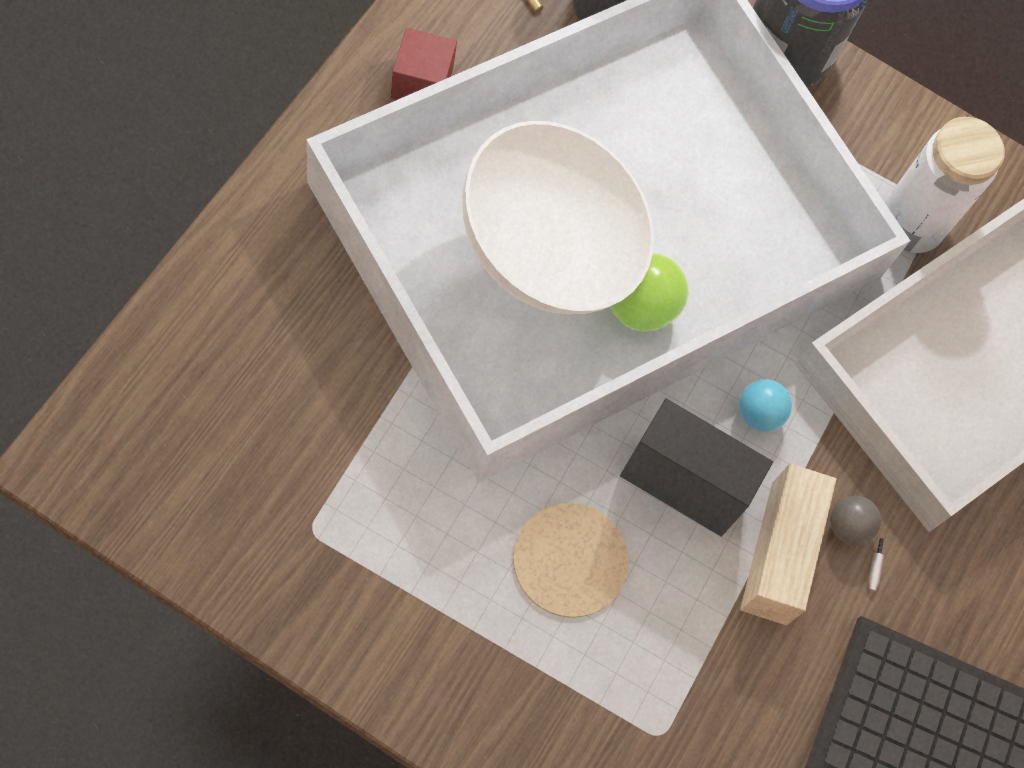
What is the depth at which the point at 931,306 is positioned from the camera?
138.7 centimetres

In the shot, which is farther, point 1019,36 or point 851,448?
point 1019,36

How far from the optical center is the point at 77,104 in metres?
2.22

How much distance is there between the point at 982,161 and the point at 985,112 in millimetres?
1166

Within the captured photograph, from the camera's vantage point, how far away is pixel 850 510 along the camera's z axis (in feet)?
4.19

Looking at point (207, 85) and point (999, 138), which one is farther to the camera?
point (207, 85)

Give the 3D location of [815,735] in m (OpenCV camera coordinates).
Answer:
(0.236, 0.273, 1.251)

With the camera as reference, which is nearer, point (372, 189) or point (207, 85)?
point (372, 189)

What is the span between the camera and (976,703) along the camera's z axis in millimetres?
1256

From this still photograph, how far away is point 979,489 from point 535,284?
1.277 feet

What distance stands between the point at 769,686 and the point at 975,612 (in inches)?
7.26

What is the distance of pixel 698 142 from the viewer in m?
1.42

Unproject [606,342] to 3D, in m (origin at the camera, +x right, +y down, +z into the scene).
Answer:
(0.079, -0.035, 1.342)

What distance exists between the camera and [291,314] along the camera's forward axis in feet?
4.34

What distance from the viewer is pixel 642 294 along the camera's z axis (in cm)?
129.3

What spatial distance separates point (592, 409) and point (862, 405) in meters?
0.22

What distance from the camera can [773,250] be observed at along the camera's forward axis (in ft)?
4.56
